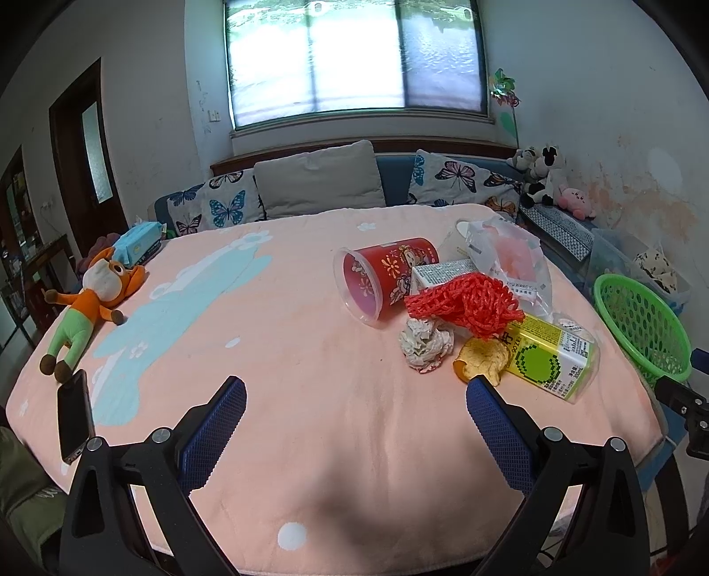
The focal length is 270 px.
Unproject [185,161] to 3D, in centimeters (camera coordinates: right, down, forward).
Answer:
(-102.1, -85.4, 126.9)

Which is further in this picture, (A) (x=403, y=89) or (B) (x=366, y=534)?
(A) (x=403, y=89)

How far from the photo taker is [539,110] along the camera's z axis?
101.2 cm

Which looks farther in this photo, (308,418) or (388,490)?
(308,418)

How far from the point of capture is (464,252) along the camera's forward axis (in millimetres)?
316

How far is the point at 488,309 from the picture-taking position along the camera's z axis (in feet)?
0.650

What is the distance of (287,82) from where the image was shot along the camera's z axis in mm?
1523

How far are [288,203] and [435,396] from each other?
1200 millimetres

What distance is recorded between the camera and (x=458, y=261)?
0.984 feet

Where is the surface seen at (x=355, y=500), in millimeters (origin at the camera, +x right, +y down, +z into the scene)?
(1, 146, 163)

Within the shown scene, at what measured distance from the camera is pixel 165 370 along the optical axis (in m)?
0.277

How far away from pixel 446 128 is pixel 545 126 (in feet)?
2.670

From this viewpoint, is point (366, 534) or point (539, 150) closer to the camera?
point (366, 534)

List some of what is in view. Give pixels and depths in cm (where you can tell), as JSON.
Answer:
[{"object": "red foam net", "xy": [465, 306]}, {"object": "green basket", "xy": [643, 328]}, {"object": "silver carton", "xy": [443, 273], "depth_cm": 27.9}]

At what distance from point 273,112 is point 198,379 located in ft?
6.981

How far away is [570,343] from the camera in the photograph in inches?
7.62

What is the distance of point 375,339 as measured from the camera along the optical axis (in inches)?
11.82

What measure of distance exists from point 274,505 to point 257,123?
2.263m
